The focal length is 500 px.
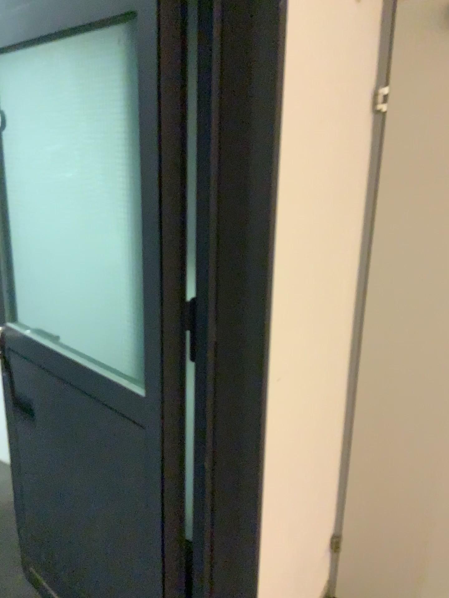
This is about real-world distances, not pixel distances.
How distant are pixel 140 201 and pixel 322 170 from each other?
45 centimetres

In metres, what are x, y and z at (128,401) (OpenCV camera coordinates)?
(-0.23, 0.26, 1.21)

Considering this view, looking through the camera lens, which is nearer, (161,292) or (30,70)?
(161,292)

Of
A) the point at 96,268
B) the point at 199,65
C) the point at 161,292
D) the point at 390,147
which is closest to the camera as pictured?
the point at 199,65

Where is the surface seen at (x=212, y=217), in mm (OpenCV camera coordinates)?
(-21, -145, 972)

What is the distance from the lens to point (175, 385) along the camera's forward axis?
114cm

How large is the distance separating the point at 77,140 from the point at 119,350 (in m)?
0.51

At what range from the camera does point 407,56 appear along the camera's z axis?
1.38 m

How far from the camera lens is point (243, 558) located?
115 centimetres

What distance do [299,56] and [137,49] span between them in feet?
1.05

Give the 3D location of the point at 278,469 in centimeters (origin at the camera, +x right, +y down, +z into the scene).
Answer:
(14, 44, 125)

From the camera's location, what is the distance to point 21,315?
61.6 inches

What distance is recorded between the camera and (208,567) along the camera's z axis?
3.92 ft

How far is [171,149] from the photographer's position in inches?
39.9

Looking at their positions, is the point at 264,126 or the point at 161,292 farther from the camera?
the point at 161,292

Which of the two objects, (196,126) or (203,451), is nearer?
(196,126)

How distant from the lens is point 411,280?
150 cm

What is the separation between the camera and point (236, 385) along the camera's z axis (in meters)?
1.03

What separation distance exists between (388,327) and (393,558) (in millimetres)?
825

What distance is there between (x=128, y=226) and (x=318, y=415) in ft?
2.71

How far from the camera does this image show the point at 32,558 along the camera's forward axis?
1.85 meters

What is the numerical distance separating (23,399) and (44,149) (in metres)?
0.83

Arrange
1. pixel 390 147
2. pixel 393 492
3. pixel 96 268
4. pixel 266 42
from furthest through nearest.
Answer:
pixel 393 492, pixel 390 147, pixel 96 268, pixel 266 42
